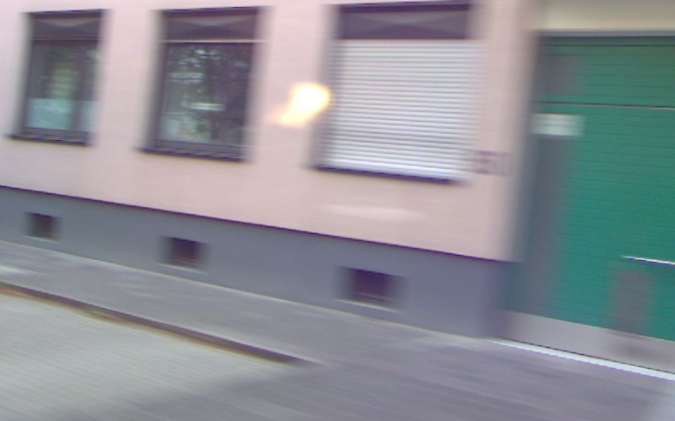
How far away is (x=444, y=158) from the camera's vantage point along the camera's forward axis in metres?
9.63

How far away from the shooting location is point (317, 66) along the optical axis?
1071 cm

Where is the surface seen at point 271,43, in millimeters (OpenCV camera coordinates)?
(-805, -2043, 11176)

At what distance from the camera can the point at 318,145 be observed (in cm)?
1072

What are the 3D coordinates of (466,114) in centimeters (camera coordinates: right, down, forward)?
(145, -103, 948)

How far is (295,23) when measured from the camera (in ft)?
35.9

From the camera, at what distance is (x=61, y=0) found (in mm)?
14010

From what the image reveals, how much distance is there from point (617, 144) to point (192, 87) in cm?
719

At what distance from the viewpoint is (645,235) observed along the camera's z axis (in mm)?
8280

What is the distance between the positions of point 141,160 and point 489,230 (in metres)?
5.67

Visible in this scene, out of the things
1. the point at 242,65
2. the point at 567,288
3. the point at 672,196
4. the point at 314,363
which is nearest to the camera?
the point at 314,363

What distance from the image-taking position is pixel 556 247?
8868 millimetres

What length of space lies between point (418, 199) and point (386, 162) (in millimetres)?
738

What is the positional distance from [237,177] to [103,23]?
149 inches

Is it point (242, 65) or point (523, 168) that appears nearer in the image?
point (523, 168)

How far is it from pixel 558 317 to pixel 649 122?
2149 mm

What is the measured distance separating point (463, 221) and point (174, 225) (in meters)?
4.59

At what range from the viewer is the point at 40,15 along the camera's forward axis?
47.6 feet

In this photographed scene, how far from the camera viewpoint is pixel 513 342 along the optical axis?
9039 mm

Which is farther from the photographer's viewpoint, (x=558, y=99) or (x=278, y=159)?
(x=278, y=159)

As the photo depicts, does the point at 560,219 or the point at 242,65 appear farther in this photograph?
the point at 242,65

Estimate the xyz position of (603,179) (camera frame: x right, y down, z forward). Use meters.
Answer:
(2.73, -0.31, 8.60)

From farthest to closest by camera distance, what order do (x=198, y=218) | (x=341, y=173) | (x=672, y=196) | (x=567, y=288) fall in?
(x=198, y=218) → (x=341, y=173) → (x=567, y=288) → (x=672, y=196)
